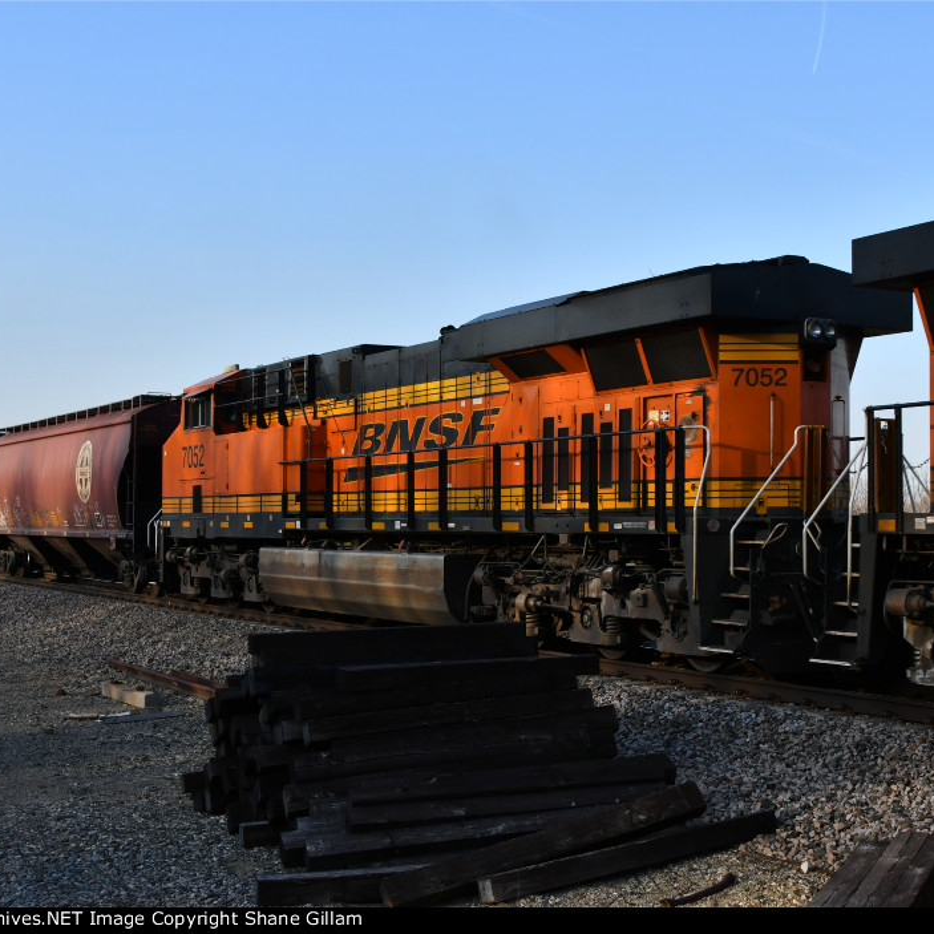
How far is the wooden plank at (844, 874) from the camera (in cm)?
478.9
